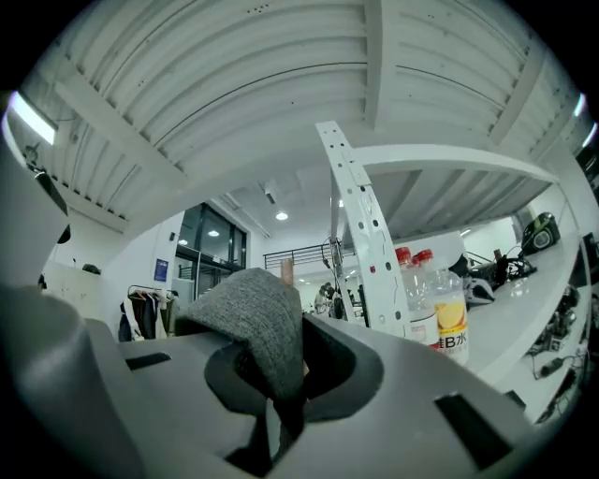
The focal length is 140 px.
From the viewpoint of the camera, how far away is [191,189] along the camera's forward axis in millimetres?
1078

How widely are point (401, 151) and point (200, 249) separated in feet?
14.126

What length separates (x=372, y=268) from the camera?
0.159m

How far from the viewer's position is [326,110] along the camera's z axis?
2.852 feet

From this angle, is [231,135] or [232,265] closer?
[231,135]

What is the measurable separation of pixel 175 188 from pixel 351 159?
5.456ft

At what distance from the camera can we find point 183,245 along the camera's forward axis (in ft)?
9.459

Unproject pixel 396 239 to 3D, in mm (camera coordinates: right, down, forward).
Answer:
(526, -10, 691)

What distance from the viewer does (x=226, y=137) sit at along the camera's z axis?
93.8cm

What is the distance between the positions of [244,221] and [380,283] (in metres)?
5.641

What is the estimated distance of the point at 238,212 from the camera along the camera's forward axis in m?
4.811

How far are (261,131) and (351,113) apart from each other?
75.5 centimetres

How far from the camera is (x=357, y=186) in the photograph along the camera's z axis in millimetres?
202

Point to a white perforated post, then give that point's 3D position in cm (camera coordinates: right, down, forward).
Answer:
(356,235), at (7.2, -0.8, 17.7)

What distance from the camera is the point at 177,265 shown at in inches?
104.27

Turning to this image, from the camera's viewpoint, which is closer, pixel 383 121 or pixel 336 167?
pixel 336 167

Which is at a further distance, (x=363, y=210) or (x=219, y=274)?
(x=219, y=274)

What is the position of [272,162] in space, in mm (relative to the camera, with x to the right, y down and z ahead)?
(-214, -616, 1002)
